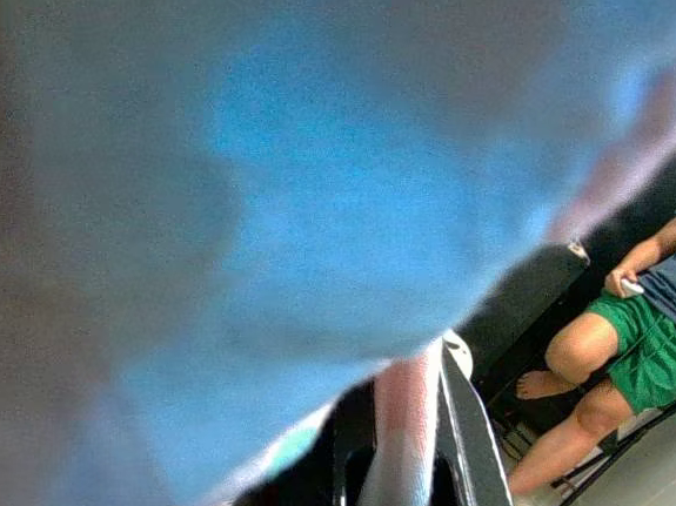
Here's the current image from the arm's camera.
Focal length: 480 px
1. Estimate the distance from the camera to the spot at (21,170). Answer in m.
It's about 0.041 metres away.
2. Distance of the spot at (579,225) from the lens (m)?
That's 0.069 metres.
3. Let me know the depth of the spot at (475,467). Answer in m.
Around 0.065 metres.
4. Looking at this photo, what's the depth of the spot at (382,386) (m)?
It's 0.064 metres away.
